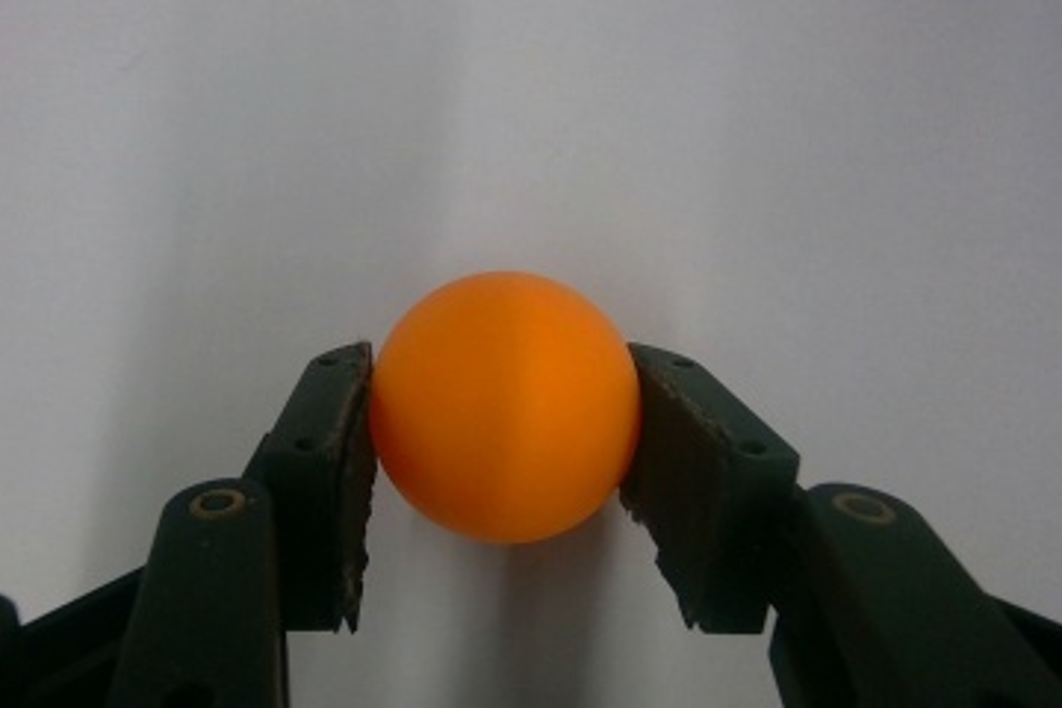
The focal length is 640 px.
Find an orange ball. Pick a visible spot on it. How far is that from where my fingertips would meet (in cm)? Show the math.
Where the fingertips would meet: at (497, 396), depth ≈ 11.4 cm
Orange ball: at (505, 405), depth ≈ 7.3 cm
Forward = object depth - fingertip depth = 7.3 - 11.4 = -4.1 cm
Right of the fingertips ≈ -0.2 cm
Down from the fingertips ≈ -0.2 cm
Distance = sqrt(forward^2 + right^2 + down^2) = sqrt((-4.1)^2 + (-0.2)^2 + (-0.2)^2) = 4.1 cm
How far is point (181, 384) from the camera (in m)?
0.14
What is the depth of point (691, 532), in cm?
7.2
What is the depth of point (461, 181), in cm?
13.7
